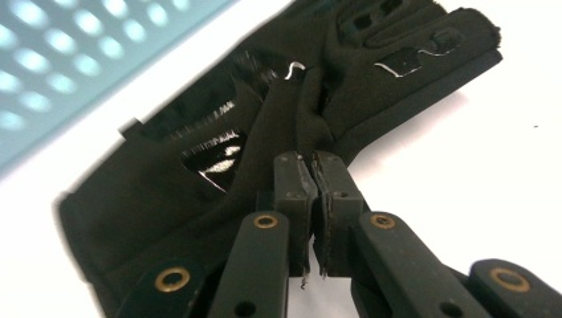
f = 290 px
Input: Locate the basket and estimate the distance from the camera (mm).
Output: (81, 60), 144 mm
